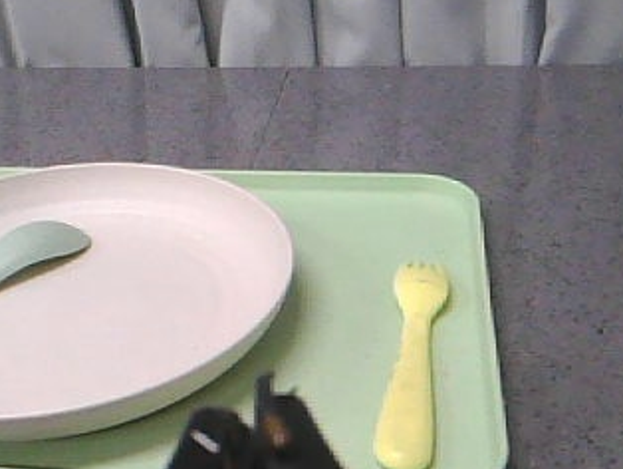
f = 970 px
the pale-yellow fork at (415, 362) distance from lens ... 43 centimetres
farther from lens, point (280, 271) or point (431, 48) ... point (431, 48)
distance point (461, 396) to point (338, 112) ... 33 centimetres
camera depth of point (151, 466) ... 38 centimetres
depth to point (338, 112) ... 70 centimetres
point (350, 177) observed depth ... 58 centimetres
